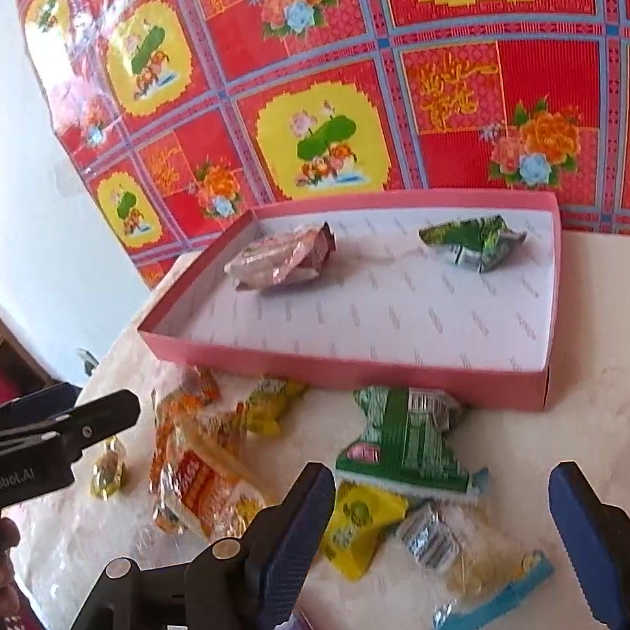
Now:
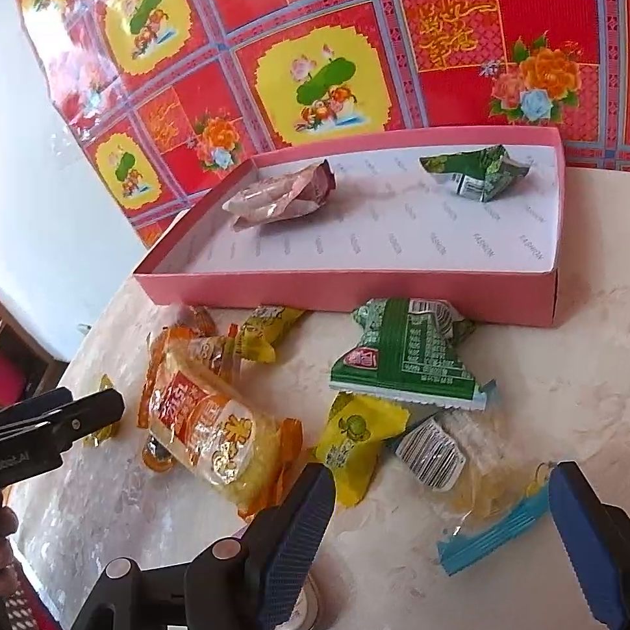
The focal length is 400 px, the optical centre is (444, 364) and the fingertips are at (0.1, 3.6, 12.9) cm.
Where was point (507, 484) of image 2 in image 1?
[496, 569]
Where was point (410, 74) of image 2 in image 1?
[410, 135]
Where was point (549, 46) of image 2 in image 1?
[550, 110]
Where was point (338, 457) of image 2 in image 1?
[343, 538]
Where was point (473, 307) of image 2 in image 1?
[468, 397]
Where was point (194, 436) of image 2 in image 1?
[207, 512]
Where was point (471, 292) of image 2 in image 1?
[466, 385]
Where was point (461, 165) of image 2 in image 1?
[459, 237]
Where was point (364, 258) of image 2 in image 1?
[364, 332]
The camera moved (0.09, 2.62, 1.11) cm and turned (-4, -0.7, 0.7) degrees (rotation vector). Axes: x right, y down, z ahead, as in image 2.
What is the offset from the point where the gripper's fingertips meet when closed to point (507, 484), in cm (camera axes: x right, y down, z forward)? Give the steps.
Same point in image 1: (496, 569)
Lens distortion: too large to triangulate
Depth by eye: about 11.9 cm
Right of the camera = (x - centre x) * depth / focal length = (507 - 444) * 11.9 / 400 = 1.9 cm
Down from the camera = (y - centre y) * depth / focal length = (484 - 364) * 11.9 / 400 = 3.6 cm
From the fingertips = (right, down, depth) - fingertips = (1.9, 3.6, 11.9) - (0.1, 3.6, 12.9) = (1.8, 0.0, -1.0) cm
Would closing now pinch that exact spot? yes
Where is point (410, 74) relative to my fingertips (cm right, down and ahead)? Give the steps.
Same point in image 1: (410, 135)
Lens distortion: too large to triangulate
Depth by eye: about 23.0 cm
Right of the camera: about -2.4 cm
Down from the camera: about -20.7 cm
From the fingertips = (right, down, depth) - fingertips = (-2.4, -20.7, 23.0) - (0.1, 3.6, 12.9) = (-2.5, -24.3, 10.1) cm
Would closing now pinch that exact spot? no
